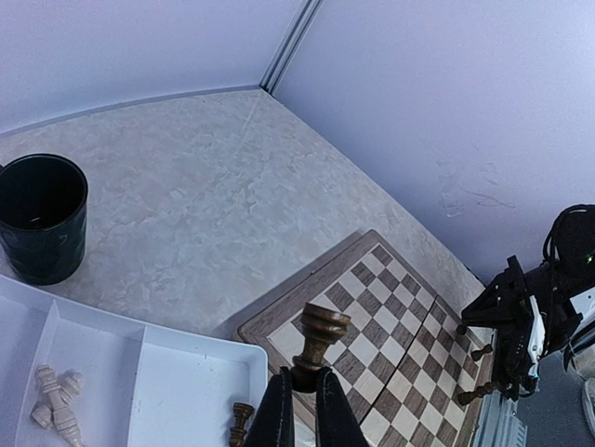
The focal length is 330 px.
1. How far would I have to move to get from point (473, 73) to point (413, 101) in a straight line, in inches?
Approximately 5.7 in.
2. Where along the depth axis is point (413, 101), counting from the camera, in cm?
Approximately 63.0 cm.
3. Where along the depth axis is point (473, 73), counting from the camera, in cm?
Approximately 53.9 cm.
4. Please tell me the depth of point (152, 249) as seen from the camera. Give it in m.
Approximately 0.321 m.
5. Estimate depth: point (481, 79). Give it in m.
Approximately 0.536 m.
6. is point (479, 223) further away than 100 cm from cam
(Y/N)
N.
